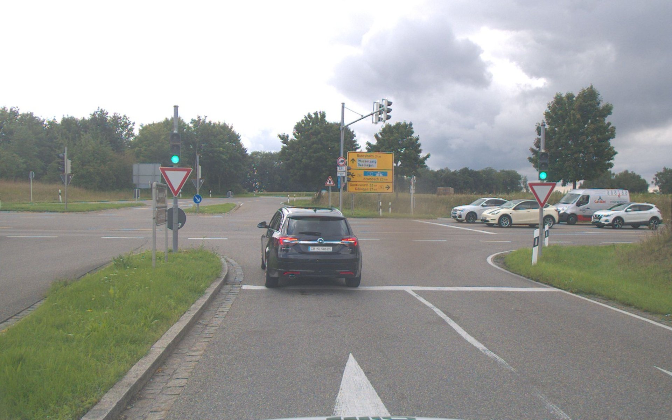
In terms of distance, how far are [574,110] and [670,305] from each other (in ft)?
147

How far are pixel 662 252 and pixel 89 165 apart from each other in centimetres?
6063

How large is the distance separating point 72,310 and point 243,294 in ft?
10.7

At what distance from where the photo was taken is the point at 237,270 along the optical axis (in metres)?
13.0

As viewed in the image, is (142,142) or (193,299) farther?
(142,142)

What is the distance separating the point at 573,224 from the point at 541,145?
16714mm

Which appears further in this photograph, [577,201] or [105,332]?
[577,201]

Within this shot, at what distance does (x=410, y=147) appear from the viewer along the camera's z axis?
56.7 meters

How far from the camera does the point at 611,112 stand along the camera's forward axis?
51.0 m

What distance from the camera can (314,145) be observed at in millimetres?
67447

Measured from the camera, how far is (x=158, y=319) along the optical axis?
21.9ft

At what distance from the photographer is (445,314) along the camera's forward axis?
27.1 ft

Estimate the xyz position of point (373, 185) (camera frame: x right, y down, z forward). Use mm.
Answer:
(2339, -1448, 40601)

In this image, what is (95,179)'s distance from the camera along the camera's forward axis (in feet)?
205

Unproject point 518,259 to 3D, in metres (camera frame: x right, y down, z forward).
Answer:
(4.80, 1.38, 15.35)

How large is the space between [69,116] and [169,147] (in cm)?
1660

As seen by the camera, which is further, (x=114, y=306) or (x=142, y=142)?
(x=142, y=142)

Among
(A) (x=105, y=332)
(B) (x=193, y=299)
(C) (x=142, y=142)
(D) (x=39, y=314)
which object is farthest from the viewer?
(C) (x=142, y=142)

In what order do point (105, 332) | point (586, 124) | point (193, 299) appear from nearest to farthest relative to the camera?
point (105, 332) → point (193, 299) → point (586, 124)

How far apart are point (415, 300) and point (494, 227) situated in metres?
24.1

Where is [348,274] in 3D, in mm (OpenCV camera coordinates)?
(130, 1134, 9898)

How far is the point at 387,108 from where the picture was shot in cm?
3156

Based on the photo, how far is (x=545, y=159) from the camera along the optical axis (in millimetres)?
51619
